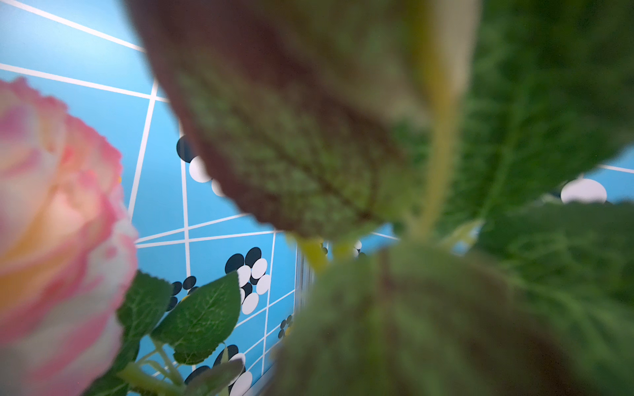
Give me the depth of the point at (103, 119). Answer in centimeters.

25.4

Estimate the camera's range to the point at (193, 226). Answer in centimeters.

35.5

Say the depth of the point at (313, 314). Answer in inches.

2.2

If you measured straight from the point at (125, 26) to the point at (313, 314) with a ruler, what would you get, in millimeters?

372

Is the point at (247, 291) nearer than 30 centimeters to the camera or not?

no

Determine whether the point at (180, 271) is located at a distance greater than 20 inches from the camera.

no

